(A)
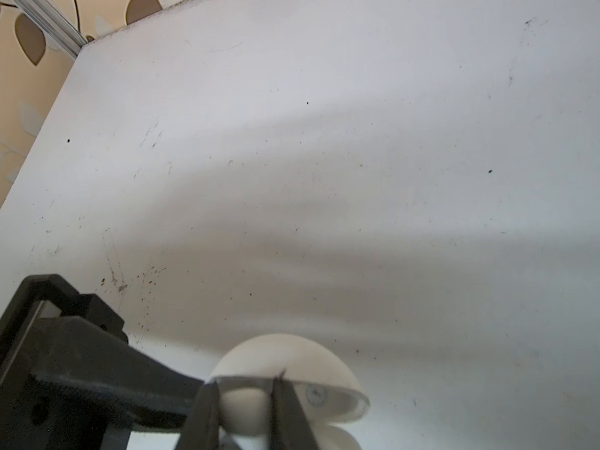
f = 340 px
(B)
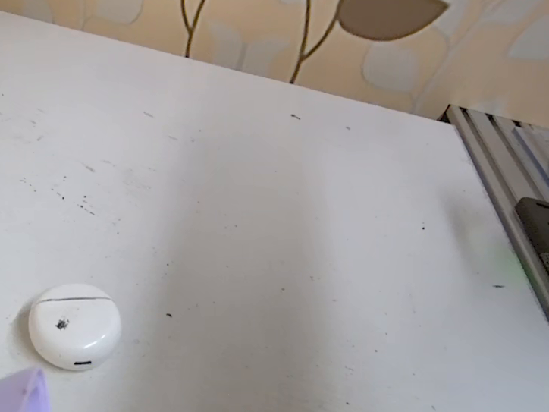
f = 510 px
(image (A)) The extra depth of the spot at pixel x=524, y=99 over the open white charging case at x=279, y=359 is 15.9 cm.
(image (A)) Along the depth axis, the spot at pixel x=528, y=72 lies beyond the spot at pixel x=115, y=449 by 12.9 cm.
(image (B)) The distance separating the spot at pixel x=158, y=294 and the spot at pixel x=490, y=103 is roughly 55.4 cm.
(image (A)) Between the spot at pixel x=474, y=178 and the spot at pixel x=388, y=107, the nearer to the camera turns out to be the spot at pixel x=474, y=178.
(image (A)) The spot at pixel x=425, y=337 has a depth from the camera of 22.1 cm.
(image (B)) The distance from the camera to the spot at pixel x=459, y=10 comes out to 69.0 cm.
